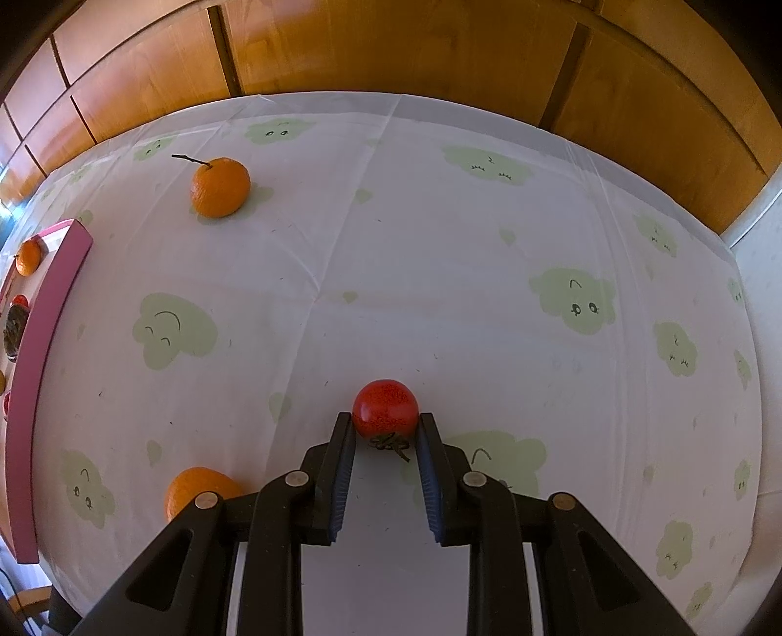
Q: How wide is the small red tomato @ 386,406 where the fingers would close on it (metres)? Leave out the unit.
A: 0.026
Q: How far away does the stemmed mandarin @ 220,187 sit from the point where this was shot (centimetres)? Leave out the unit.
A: 14.6
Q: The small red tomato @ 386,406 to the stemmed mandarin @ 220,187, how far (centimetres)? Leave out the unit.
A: 15.9
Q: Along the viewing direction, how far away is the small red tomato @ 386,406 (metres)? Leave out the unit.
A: 0.110
